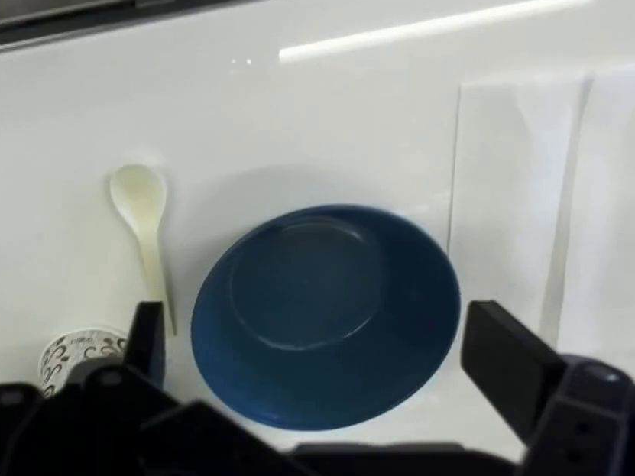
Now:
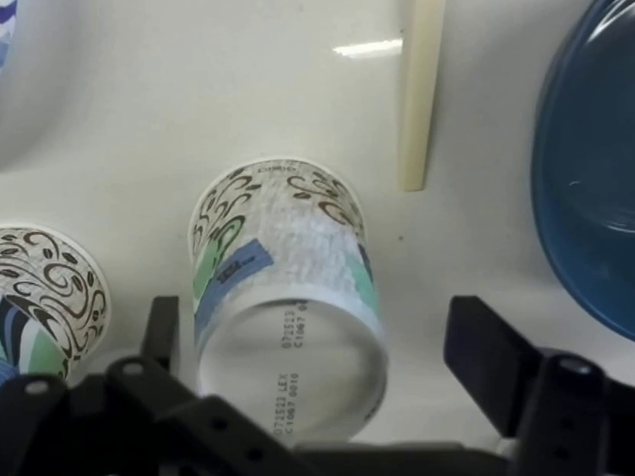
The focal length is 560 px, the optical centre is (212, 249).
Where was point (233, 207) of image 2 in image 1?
[51, 374]
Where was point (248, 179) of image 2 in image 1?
[64, 348]
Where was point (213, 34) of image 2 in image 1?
[32, 270]
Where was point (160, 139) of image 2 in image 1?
[10, 324]
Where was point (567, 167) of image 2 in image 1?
[249, 320]
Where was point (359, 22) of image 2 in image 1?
[116, 258]
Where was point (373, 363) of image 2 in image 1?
hidden
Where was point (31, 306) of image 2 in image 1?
out of view
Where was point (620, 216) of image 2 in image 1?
[285, 341]
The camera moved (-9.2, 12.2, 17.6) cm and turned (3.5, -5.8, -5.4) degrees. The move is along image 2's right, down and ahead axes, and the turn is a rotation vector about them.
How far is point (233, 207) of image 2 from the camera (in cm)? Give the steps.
Same point in image 1: (51, 374)
Lens distortion: small
With the camera's turn undone = (51, 374) rotated by (-3.5, 5.8, 5.4) degrees = (96, 394)
Disparity in y = 394 - 207 = 187 px
Pixels from centre = 394 - 249 = 145 px
Depth = (focal length × move down - pixels from centre × move ahead) / disparity = (560 × 12.2 - 145 × 17.6) / 187 = (6832 - 2552) / 187 = 4280 / 187 = 22.9 cm
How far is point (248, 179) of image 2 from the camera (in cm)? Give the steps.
Same point in image 1: (64, 348)
Lens distortion: small
With the camera's turn undone = (64, 348) rotated by (-3.5, 5.8, 5.4) degrees = (112, 369)
Disparity in y = 369 - 179 = 190 px
Pixels from centre = 369 - 249 = 120 px
Depth = (focal length × move down - pixels from centre × move ahead) / disparity = (560 × 12.2 - 120 × 17.6) / 190 = (6832 - 2112) / 190 = 4720 / 190 = 24.8 cm
